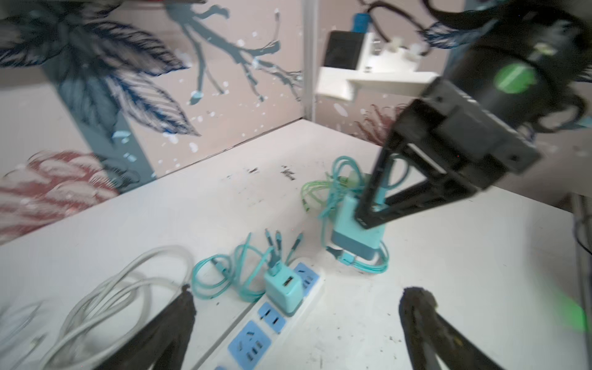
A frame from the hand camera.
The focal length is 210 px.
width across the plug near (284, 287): 2 inches
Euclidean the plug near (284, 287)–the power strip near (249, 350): 3 inches
